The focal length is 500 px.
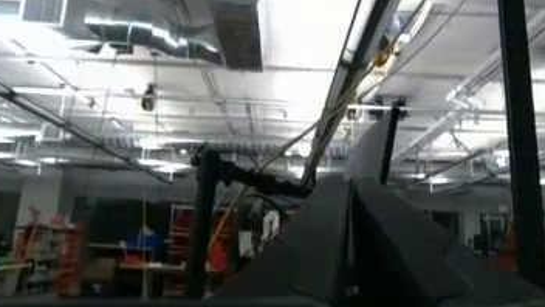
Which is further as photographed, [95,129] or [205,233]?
[95,129]

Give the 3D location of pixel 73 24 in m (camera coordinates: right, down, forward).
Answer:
(-1.222, -0.799, 3.101)

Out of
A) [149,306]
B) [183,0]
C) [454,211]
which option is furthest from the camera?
[454,211]

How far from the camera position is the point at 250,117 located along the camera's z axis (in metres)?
5.00

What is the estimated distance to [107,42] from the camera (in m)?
3.27

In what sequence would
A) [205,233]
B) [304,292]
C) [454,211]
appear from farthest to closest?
[454,211] → [205,233] → [304,292]

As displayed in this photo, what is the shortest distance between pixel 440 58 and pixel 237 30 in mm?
1612

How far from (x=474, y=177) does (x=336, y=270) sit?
4.88 metres

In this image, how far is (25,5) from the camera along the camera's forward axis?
3104mm

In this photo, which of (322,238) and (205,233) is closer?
(322,238)

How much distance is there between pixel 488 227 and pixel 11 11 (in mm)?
4050

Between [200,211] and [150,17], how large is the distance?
2.37 m

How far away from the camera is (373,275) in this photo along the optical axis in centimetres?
8.5

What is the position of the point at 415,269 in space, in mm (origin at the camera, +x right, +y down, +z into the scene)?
(19, 15, 66)

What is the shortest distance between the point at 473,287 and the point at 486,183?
4893 millimetres

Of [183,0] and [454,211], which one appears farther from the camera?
[454,211]

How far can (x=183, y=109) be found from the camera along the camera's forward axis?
199.20 inches

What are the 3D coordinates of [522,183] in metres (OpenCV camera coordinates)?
(0.410, 0.050, 0.802)

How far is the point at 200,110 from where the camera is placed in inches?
198.37

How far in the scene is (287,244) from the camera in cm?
7.4

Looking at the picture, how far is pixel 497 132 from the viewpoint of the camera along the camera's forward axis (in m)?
4.48

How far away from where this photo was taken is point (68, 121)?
5.05 metres

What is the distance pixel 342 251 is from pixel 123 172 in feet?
17.39
